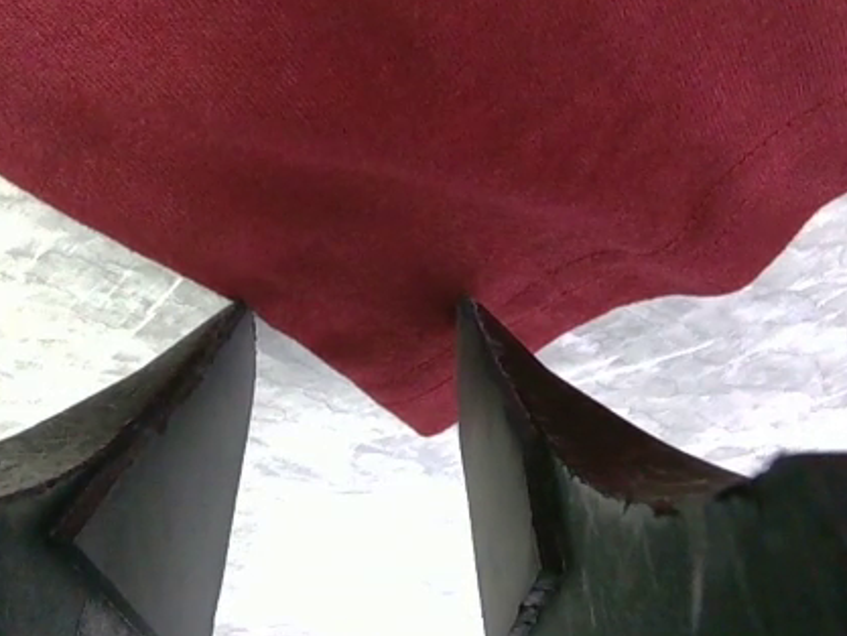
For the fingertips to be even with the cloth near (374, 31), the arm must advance 0.012m.
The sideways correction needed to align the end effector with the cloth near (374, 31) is 0.004m right.
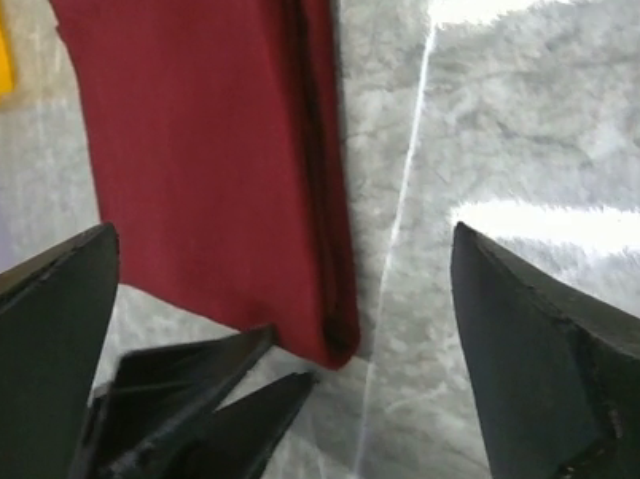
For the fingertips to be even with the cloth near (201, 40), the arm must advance 0.159m.
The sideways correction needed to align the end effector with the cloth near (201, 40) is 0.046m left.
